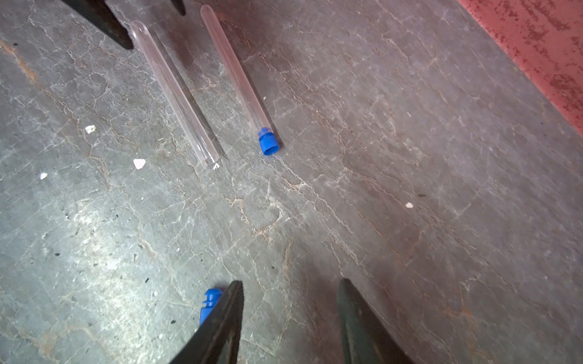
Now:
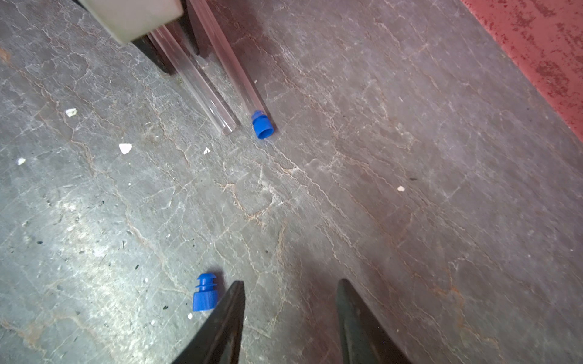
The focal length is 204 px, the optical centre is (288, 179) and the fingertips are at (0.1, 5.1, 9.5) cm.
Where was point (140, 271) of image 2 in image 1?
[150, 285]
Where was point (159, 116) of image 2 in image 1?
[172, 132]
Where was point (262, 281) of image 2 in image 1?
[268, 298]
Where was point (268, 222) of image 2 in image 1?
[275, 238]
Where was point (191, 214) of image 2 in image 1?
[199, 229]
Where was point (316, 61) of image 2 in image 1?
[324, 77]
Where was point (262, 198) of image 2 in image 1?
[269, 213]
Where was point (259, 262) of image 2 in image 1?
[265, 278]
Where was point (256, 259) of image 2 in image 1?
[263, 275]
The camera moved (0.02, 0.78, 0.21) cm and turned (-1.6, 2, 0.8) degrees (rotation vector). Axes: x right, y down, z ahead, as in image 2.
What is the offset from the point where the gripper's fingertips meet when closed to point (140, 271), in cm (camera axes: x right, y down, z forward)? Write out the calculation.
In image 1: (150, 285)
Lens distortion: small, but non-square pixels can throw off triangulation
Depth ≈ 14.0 cm
Right of the camera ≈ -10.2 cm
Down from the camera ≈ 5.9 cm
Offset = (right, down, depth) − fingertips = (-10.2, 5.9, 14.0) − (0.1, 5.1, 9.5) = (-10.3, 0.8, 4.5) cm
Between the fingers? no
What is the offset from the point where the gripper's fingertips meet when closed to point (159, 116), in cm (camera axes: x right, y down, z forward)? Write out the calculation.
In image 1: (172, 132)
Lens distortion: small, but non-square pixels can throw off triangulation
Depth ≈ 17.1 cm
Right of the camera ≈ -10.8 cm
Down from the camera ≈ -5.0 cm
Offset = (right, down, depth) − fingertips = (-10.8, -5.0, 17.1) − (0.1, 5.1, 9.5) = (-10.9, -10.1, 7.6) cm
Between the fingers? no
